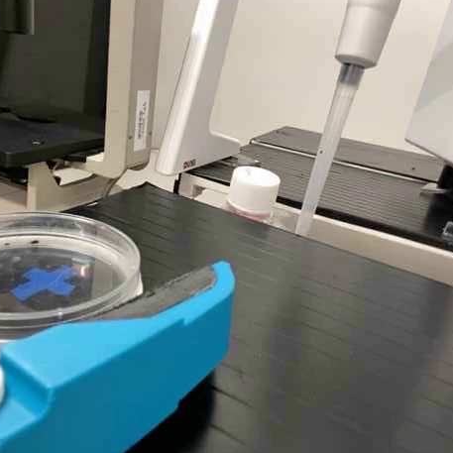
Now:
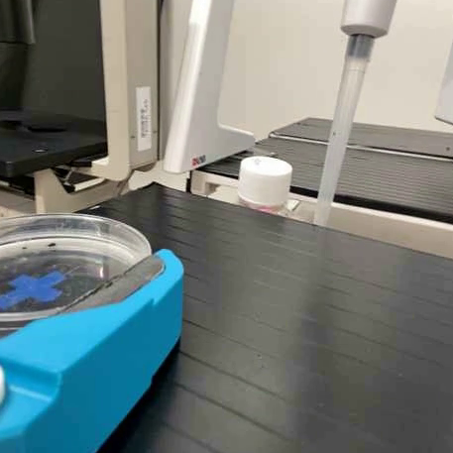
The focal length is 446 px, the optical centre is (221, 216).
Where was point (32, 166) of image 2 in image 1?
[29, 158]
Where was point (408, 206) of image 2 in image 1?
[380, 222]
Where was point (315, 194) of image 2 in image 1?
[296, 205]
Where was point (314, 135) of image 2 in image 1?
[292, 144]
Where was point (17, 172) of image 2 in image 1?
[15, 164]
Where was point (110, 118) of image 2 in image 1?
[109, 118]
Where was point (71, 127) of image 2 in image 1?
[62, 119]
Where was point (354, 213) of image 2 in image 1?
[330, 225]
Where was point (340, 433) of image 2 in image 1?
[327, 419]
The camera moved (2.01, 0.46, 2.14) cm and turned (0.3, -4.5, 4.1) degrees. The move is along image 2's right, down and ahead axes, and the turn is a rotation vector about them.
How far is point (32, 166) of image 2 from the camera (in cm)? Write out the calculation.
Match in image 1: (29, 158)
Lens distortion: small
Without the rotation = (29, 158) rotated by (-0.3, 4.5, -4.1) degrees = (66, 174)
Disparity in x = 66 - 32 = 34 px
Pixels from centre = 66 - 221 = -155 px
Depth = (focal length * move right - pixels from centre * move ahead) / disparity = (446 * 2.01 - (-155) * 2.14) / 34 = (896.46 - (-331.7)) / 34 = 1228.16 / 34 = 36.1 cm
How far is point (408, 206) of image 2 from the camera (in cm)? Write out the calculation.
Match in image 1: (380, 222)
Lens distortion: small
Without the rotation = (380, 222) rotated by (-0.3, 4.5, -4.1) degrees = (421, 212)
Disparity in x = 421 - 408 = 13 px
Pixels from centre = 421 - 221 = 200 px
Depth = (focal length * move right - pixels from centre * move ahead) / disparity = (446 * 2.01 - 200 * 2.14) / 13 = (896.46 - 428) / 13 = 468.46 / 13 = 36.0 cm
